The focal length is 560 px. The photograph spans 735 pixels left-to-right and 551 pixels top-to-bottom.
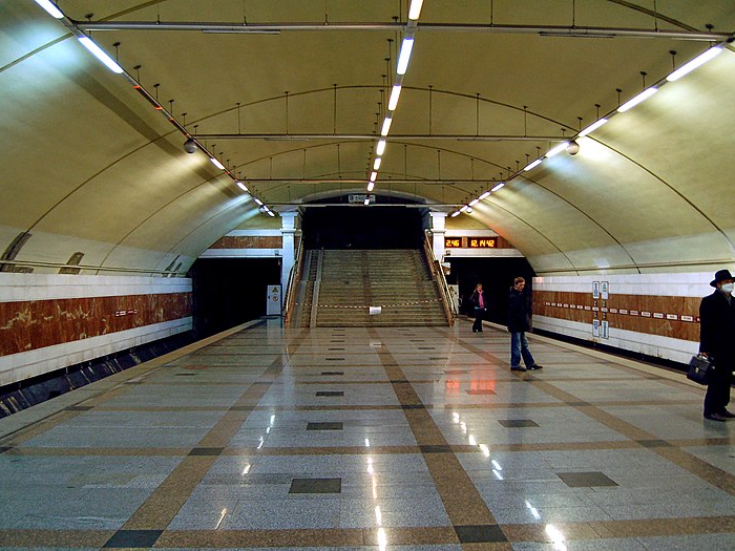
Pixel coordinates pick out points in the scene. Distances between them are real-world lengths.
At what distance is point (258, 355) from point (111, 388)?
13.3ft

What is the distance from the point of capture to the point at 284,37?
30.0 ft

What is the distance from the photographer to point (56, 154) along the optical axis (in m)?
9.51

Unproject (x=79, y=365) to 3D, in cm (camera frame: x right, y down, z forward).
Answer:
(-704, 221, 1395)

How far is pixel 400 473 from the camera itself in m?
4.66

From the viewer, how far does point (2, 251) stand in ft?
34.3

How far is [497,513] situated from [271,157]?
46.7ft

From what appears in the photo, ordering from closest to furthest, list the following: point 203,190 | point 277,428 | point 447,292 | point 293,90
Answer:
1. point 277,428
2. point 293,90
3. point 203,190
4. point 447,292

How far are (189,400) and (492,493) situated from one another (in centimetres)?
479

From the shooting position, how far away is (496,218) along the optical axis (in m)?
23.5

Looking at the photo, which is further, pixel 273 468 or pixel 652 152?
pixel 652 152

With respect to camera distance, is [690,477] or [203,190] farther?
[203,190]

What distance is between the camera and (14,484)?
177 inches

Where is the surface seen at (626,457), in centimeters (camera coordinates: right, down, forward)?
(233, 163, 501)

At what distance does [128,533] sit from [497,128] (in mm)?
11812

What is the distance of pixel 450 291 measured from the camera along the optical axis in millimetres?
24091

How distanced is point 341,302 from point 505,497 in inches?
682

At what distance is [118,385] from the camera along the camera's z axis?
8.72 metres

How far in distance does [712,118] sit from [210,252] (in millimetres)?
20992

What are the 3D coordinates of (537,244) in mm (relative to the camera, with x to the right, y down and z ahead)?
(6702, -1245, 22076)

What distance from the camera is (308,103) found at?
40.2ft

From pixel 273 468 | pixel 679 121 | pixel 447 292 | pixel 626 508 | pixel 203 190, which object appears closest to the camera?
pixel 626 508

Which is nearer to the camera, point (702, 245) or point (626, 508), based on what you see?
point (626, 508)
